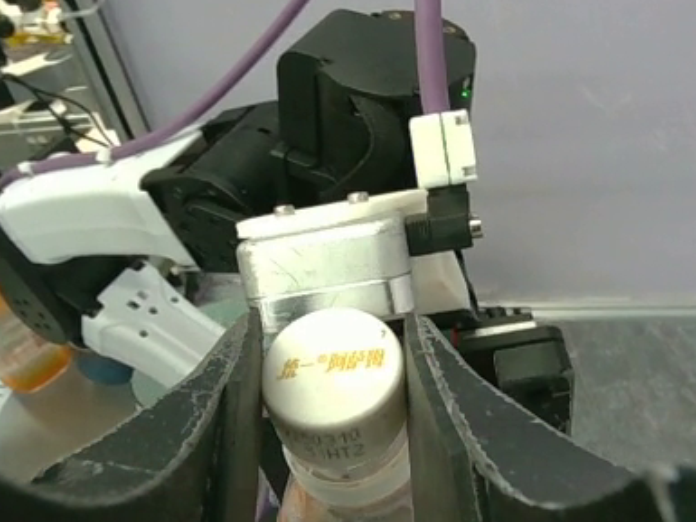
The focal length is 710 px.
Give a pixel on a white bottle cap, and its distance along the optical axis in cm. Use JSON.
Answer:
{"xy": [335, 376], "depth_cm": 13.5}

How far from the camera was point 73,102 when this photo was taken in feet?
2.222

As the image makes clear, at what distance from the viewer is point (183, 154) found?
35.0 centimetres

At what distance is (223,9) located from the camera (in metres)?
0.624

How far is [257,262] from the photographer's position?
170 mm

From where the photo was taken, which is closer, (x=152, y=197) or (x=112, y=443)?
(x=112, y=443)

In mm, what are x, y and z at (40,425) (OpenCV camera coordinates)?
(-320, 171, 737)

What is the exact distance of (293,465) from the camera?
0.478 feet

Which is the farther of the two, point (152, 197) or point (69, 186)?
point (69, 186)

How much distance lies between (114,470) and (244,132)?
0.889 feet

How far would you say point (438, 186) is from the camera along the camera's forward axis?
0.178 meters

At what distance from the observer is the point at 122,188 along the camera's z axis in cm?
36.6

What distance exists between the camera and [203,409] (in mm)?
96

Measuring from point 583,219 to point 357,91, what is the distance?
0.539 meters

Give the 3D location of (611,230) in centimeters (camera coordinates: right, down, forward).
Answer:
(27.0, -3.2, 72.3)

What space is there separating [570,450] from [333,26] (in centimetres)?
21.0

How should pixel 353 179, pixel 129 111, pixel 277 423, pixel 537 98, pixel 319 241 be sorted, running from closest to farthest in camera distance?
pixel 277 423
pixel 319 241
pixel 353 179
pixel 537 98
pixel 129 111

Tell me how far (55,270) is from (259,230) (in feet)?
1.124
